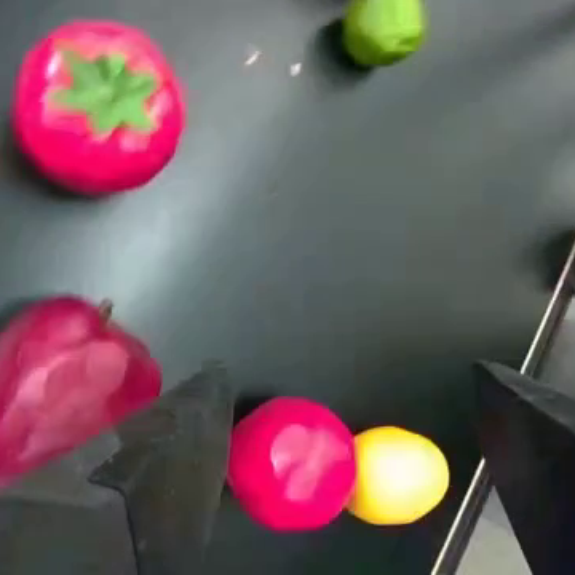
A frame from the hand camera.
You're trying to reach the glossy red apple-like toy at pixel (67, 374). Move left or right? Left
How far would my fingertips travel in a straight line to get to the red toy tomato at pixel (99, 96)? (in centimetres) 15.6cm
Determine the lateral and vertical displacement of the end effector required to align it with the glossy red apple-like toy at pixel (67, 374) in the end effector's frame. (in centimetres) 10.3cm to the left and 4.3cm down
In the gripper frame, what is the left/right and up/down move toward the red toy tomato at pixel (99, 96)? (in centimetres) 9.0cm to the left and 5.9cm up
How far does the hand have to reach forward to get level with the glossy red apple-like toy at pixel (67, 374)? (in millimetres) 80mm
